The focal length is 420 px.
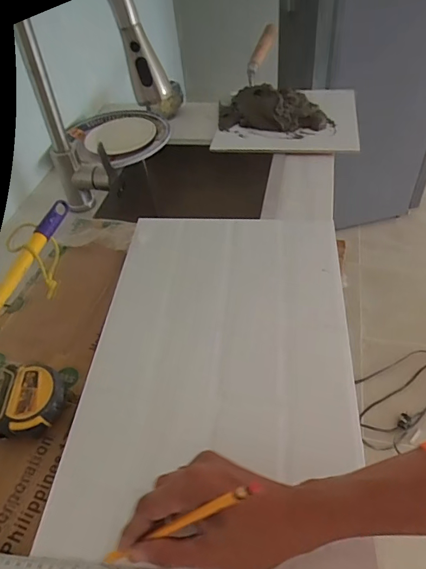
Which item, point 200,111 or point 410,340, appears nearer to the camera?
point 200,111

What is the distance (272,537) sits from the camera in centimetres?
30.5

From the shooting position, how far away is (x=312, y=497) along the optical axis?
0.31 metres

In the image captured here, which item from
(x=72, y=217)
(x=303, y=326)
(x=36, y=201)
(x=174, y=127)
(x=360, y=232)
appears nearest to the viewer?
(x=303, y=326)

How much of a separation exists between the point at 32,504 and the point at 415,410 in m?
1.46

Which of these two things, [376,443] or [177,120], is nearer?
[177,120]

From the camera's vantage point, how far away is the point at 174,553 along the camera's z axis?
31.4 cm

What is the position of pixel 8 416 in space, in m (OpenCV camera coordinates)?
(-0.217, 0.140, 0.442)

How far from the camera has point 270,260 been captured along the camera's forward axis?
579 millimetres

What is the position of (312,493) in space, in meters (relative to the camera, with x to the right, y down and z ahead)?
(0.076, 0.158, 0.315)

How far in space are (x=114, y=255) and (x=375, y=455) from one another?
1159 millimetres

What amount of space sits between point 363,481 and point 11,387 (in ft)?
1.22

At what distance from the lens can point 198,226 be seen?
62.7 cm

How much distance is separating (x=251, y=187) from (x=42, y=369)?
1.704 feet

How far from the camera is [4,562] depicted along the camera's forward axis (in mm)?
364

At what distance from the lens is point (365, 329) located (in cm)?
165.8

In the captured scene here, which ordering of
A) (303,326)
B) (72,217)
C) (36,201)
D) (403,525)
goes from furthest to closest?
(36,201)
(72,217)
(303,326)
(403,525)

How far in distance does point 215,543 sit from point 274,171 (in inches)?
26.11

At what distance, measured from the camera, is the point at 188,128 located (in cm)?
100.6

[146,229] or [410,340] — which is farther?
[410,340]

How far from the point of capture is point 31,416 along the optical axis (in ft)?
1.45

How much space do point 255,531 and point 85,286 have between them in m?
0.40

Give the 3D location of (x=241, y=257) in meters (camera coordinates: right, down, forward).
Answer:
(0.041, -0.039, 0.588)
